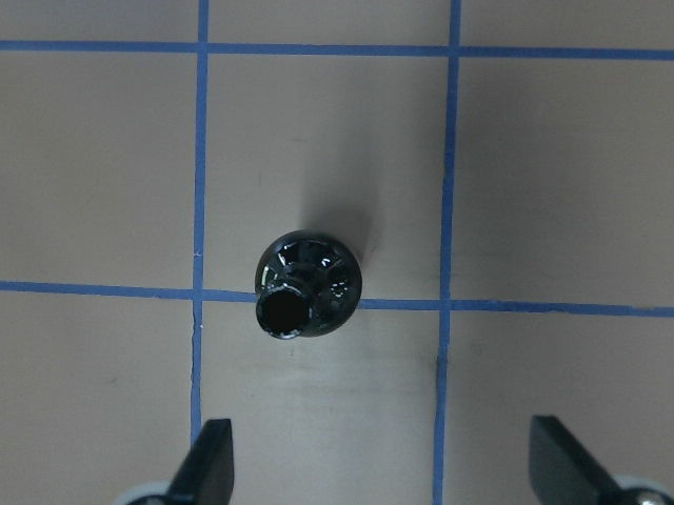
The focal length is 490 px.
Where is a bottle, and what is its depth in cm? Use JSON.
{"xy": [305, 262], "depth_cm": 30.9}
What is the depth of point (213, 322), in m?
0.48
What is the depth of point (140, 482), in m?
0.49
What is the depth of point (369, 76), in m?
0.46
